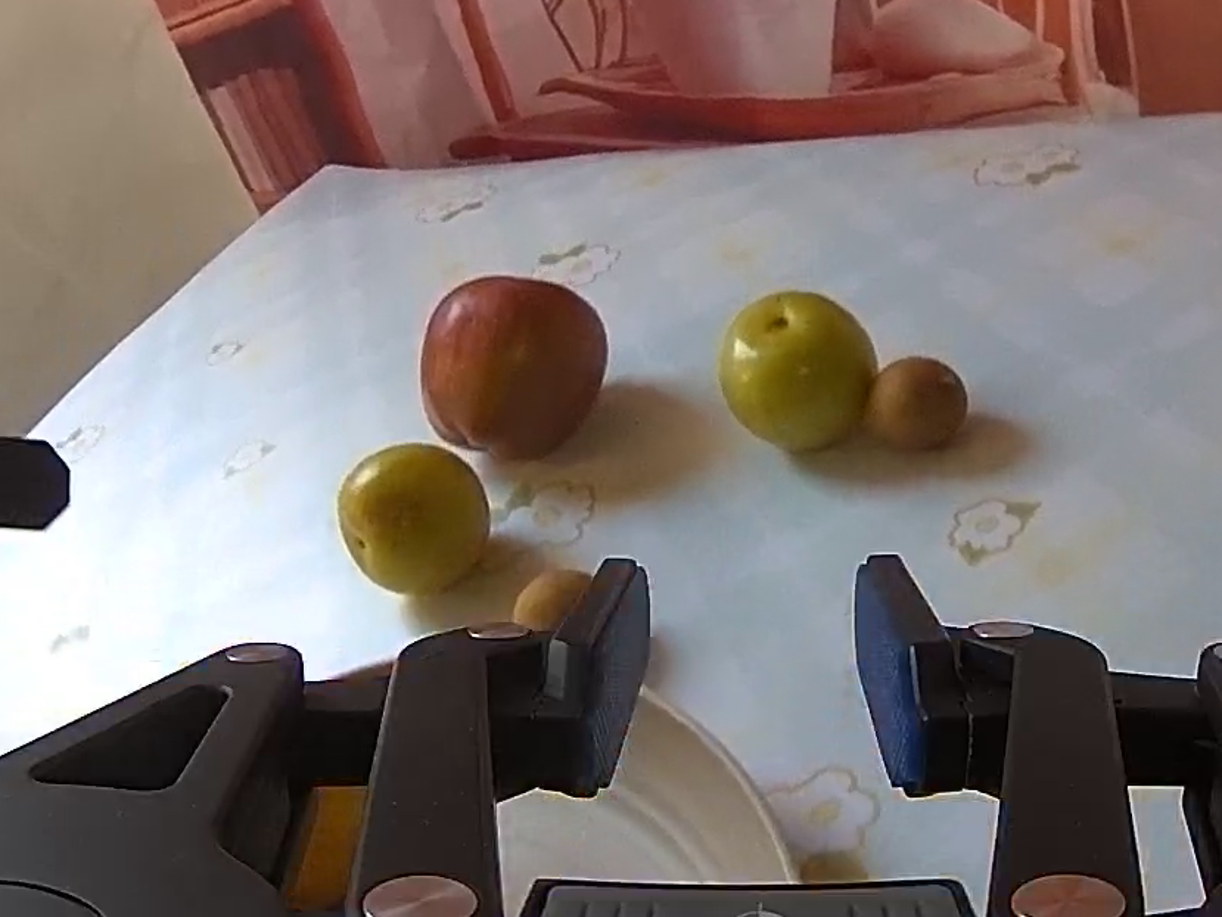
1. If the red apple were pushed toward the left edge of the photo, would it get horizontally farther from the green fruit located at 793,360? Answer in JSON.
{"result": "yes"}
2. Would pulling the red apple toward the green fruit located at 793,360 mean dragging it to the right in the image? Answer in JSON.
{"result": "yes"}
